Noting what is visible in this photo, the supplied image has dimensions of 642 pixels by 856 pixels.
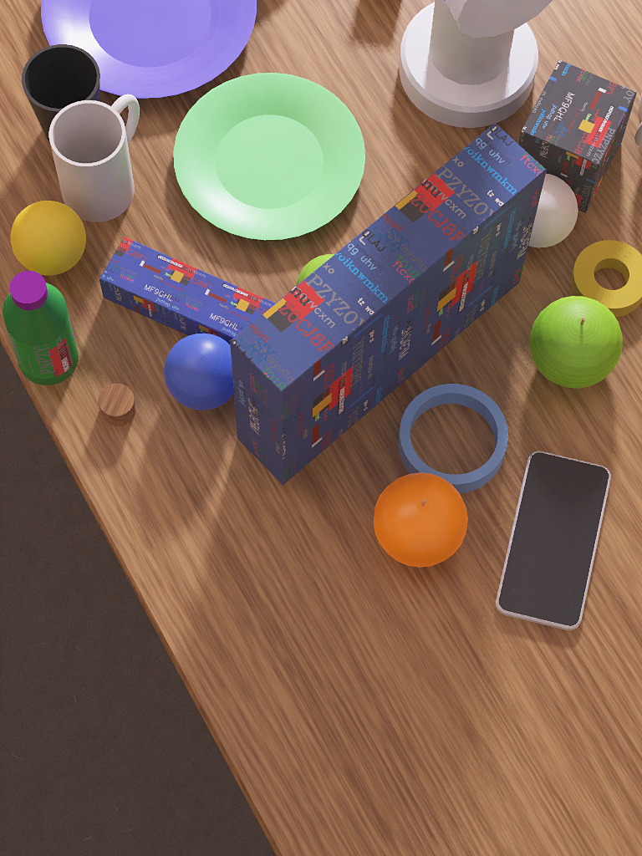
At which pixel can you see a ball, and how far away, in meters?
[200,372], 1.632 meters

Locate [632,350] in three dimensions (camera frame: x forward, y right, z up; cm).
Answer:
(171.5, 27.8, 6.9)

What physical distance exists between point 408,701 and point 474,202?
41.4cm

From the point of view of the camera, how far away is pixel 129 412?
166.5 cm

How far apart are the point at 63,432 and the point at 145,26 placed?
420mm

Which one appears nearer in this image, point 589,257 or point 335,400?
point 335,400

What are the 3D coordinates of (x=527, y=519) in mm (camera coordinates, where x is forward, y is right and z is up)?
(1645, 176, -78)

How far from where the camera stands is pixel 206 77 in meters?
1.794

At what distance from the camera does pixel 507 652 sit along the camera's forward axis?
63.33 inches

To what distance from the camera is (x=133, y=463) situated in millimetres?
1668

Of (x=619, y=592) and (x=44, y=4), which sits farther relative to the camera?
(x=44, y=4)

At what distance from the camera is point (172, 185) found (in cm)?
177.2

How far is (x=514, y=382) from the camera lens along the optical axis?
1702mm

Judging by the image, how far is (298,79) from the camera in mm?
1798

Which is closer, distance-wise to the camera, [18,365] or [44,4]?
[18,365]

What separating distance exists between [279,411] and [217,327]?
0.188 m

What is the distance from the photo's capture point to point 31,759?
88.22 inches

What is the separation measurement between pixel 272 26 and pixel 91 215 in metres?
0.268
